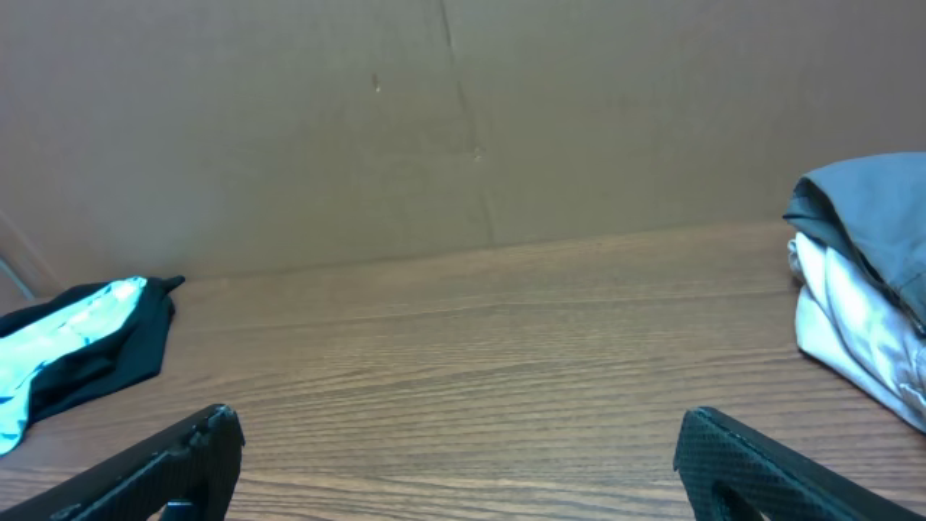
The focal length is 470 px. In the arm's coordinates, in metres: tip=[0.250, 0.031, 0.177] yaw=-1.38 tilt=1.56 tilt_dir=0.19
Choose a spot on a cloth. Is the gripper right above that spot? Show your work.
Cloth: pixel (857, 333)
Going straight down, the gripper lands: below the image
Gap right in the image ≈ 0.237 m
Gap up in the image ≈ 0.187 m
Image right, in the arm's axes = (cos(yaw), sin(yaw)) = (cos(-1.38), sin(-1.38)) = (0.190, -0.982)
Image up, in the arm's axes = (-sin(yaw), cos(yaw)) = (0.982, 0.190)
Move = gap right × image right + gap up × image up = 0.237 × (0.190, -0.982) + 0.187 × (0.982, 0.190) = (0.229, -0.197) m
New position = tip + move = (0.250, 0.031) + (0.229, -0.197) = (0.479, -0.166) m
Distance to move = √(0.229² + (-0.197)²) = 0.302 m
Lined up (within 0.02 m)? 0.302 ≥ 0.02, so no
